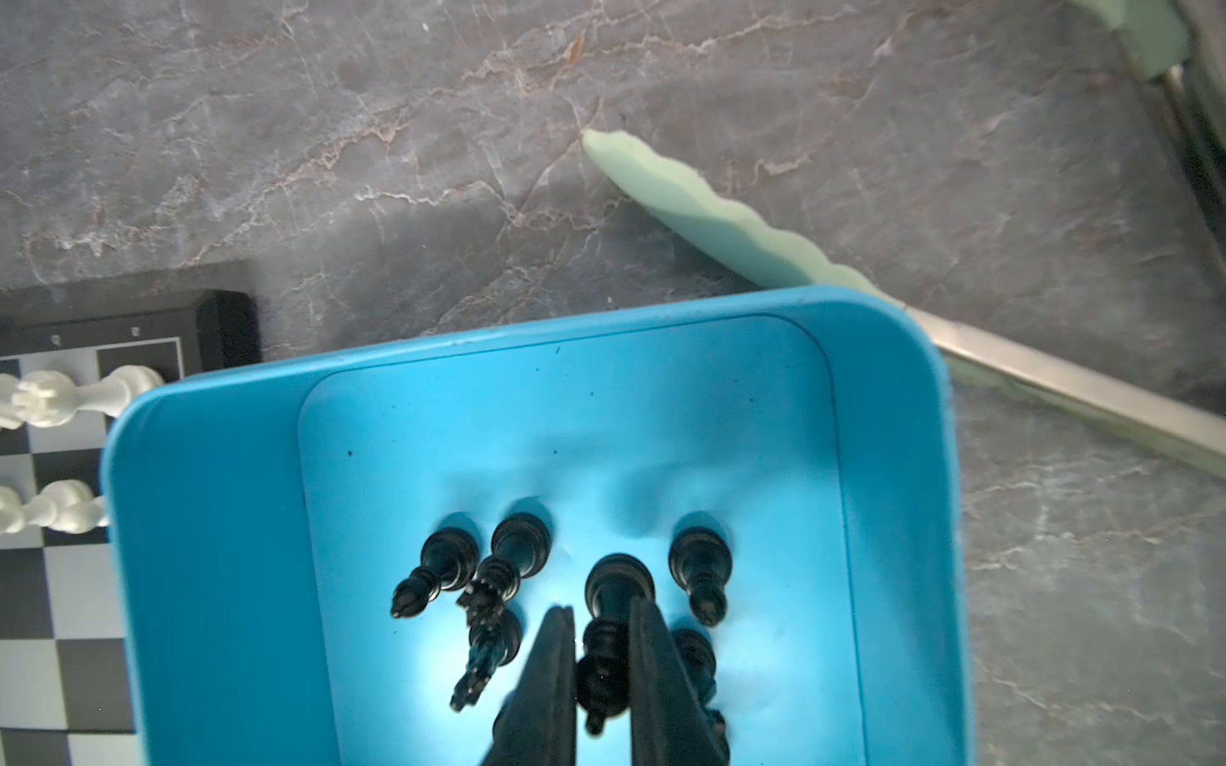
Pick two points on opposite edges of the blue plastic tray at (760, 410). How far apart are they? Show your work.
True size ≈ 17.7 cm
Opposite edges: (121, 573), (957, 521)
Apparent size = √((957 − 121)² + (573 − 521)²) = 838 px
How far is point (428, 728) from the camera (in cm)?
15.2
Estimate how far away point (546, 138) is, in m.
0.141
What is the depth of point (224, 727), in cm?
11.7
